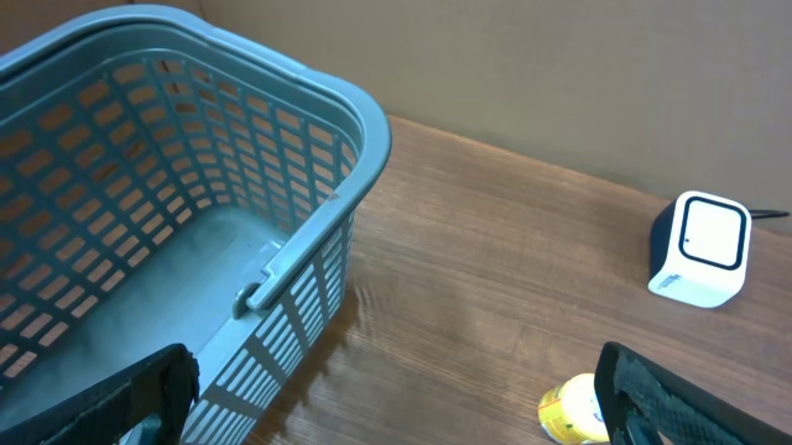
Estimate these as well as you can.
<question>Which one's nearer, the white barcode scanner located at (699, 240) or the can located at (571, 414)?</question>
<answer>The can</answer>
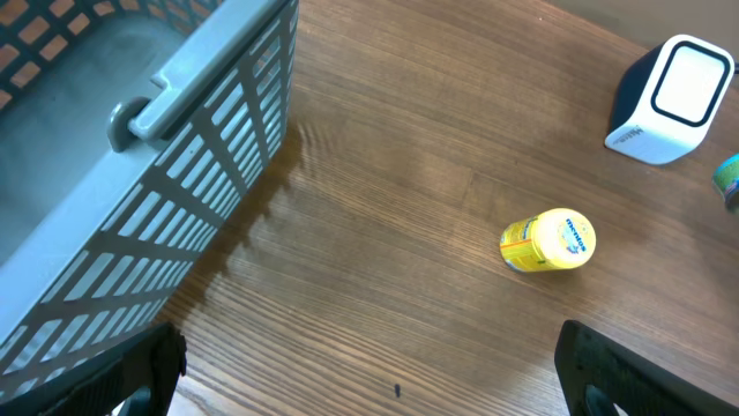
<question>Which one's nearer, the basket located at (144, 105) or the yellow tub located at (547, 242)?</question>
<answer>The basket</answer>
